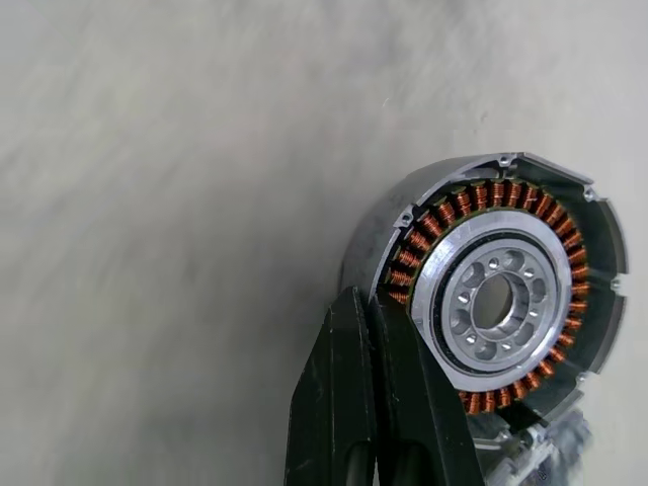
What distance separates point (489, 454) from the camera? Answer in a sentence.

The photo places point (489, 454) at a depth of 114 mm.

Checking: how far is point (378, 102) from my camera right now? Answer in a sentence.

From where the picture was taken, point (378, 102) is about 149 mm away.

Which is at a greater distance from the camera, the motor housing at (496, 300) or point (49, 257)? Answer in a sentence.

Between the motor housing at (496, 300) and point (49, 257), the object deeper in the scene is the motor housing at (496, 300).

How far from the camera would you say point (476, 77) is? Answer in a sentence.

The depth at point (476, 77) is 183 mm.

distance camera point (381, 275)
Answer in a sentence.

Point (381, 275) appears at a camera distance of 99 mm.

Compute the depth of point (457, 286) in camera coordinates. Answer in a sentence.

The estimated depth of point (457, 286) from the camera is 104 mm.

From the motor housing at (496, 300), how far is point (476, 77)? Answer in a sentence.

distance from the motor housing at (496, 300) to point (476, 77) is roughly 118 mm

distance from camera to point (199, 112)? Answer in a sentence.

In this image, the depth of point (199, 112) is roughly 111 mm.

